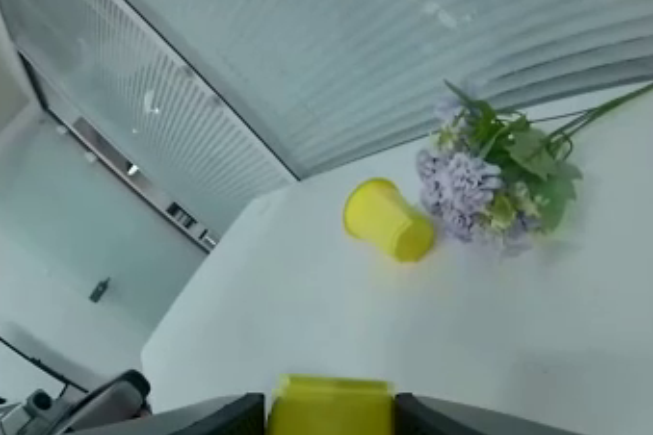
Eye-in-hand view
How wide is the yellow cup near x=382, y=218, so I know how far to open the claw?
5.1 centimetres
What's the distance to the yellow cup near x=382, y=218 from the camera position?
27.7 centimetres
What's the physical length of the yellow cup near x=382, y=218?
9.4 centimetres
